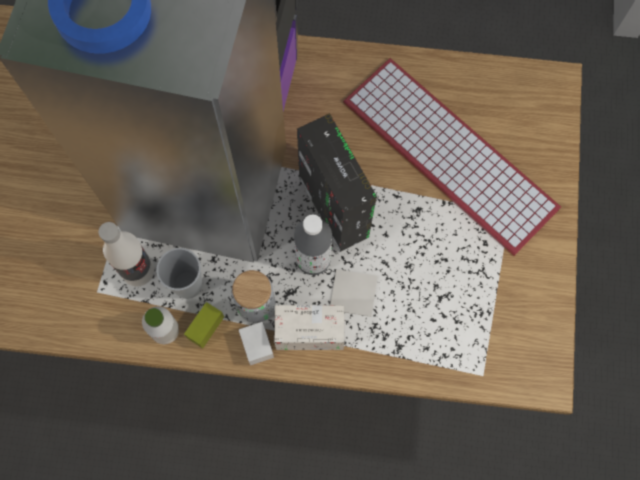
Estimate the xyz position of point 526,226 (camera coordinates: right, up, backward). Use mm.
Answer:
(375, 25, -1574)

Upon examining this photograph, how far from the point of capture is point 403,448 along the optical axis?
226.0 cm

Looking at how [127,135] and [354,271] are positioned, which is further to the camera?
[354,271]

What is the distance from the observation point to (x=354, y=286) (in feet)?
5.090

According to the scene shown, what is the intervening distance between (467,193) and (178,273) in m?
0.546

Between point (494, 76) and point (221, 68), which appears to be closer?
point (221, 68)

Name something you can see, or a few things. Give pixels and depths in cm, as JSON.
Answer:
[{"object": "box", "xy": [335, 182], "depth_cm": 137.7}, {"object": "block", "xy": [256, 343], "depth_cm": 148.5}]

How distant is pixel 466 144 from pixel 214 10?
0.757 meters

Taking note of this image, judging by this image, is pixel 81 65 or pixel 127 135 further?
pixel 127 135

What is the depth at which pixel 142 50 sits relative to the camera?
96.4cm

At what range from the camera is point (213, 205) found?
1.299m

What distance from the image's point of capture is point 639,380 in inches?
91.12

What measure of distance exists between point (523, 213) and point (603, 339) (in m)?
0.919

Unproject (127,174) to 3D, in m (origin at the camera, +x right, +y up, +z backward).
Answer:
(-0.278, 0.094, -1.250)

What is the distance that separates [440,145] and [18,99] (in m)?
0.811

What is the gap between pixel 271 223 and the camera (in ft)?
5.221

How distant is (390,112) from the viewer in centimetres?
164.0

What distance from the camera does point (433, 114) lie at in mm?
1639
